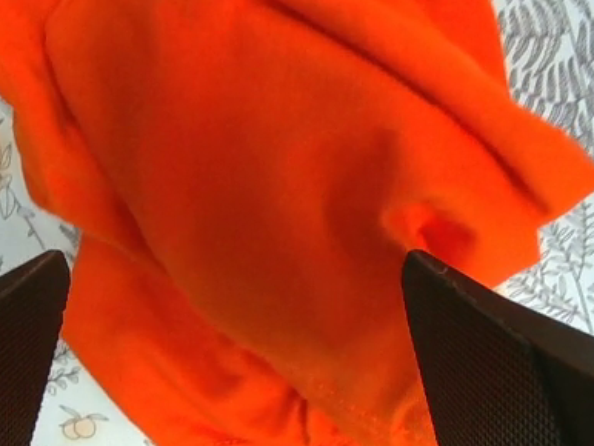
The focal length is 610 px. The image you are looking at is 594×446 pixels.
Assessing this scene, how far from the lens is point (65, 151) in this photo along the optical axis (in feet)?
0.571

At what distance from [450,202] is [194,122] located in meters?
0.071

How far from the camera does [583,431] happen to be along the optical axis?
7.6cm

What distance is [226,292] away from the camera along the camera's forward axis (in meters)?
0.177

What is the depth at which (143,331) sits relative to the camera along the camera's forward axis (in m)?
0.218

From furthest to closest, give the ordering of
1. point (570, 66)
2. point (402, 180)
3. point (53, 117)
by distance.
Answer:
point (570, 66) > point (53, 117) > point (402, 180)

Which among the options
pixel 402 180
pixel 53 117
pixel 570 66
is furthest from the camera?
pixel 570 66

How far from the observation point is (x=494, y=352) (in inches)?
3.96

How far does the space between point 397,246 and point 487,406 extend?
0.059 metres

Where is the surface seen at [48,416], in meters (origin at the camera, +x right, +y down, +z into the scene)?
(-0.100, 0.078, 0.240)

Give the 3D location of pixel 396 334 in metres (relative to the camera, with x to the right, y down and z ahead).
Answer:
(0.026, 0.029, 0.166)

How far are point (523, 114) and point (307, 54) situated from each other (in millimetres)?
58

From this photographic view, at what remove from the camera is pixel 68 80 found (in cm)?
16.5

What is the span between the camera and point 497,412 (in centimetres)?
10.0

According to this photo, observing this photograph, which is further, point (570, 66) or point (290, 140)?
point (570, 66)

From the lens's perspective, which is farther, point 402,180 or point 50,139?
point 50,139

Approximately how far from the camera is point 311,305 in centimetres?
17.0

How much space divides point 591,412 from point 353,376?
10.8 cm

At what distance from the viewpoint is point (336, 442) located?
25.5 cm

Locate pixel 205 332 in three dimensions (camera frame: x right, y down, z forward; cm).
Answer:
(-3.4, 4.1, 22.6)

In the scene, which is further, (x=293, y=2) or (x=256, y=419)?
(x=256, y=419)

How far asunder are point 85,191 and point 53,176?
0.011 m

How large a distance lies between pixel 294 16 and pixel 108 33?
5.1 centimetres
